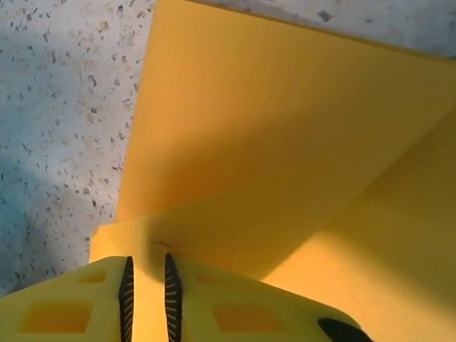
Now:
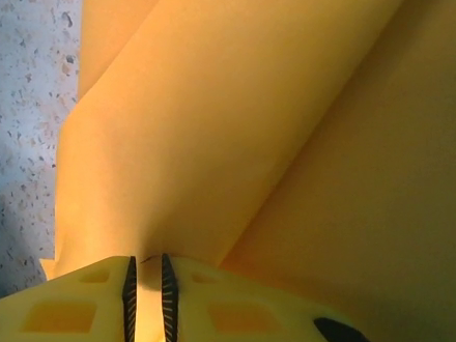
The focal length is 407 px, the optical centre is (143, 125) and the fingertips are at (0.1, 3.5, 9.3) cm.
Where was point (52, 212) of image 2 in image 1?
[74, 229]
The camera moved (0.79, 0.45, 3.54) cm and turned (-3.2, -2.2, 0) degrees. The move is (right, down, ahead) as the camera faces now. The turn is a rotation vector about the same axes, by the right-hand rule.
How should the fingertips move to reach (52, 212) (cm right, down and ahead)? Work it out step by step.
Match in image 1: (74, 229)
Lens distortion: small
With the camera's turn undone = (74, 229) rotated by (3.2, 2.2, 0) degrees = (91, 205)
Disparity in x = 91 - 52 = 39 px
Pixels from centre = 91 - 143 = -52 px
Depth = (focal length * move right - pixels from centre * move ahead) / disparity = (407 * 0.79 - (-52) * 3.54) / 39 = (321.53 - (-184.08)) / 39 = 505.61 / 39 = 13.0 cm
Right of the camera = (x - centre x) * depth / focal length = (52 - 143) * 13.0 / 407 = -2.9 cm
Down from the camera = (y - centre y) * depth / focal length = (212 - 125) * 13.0 / 407 = 2.8 cm
From the fingertips = (right, down, depth) - fingertips = (-2.9, 2.8, 13.0) - (0.1, 3.5, 9.3) = (-3.0, -0.7, 3.7) cm
Between the fingers? no
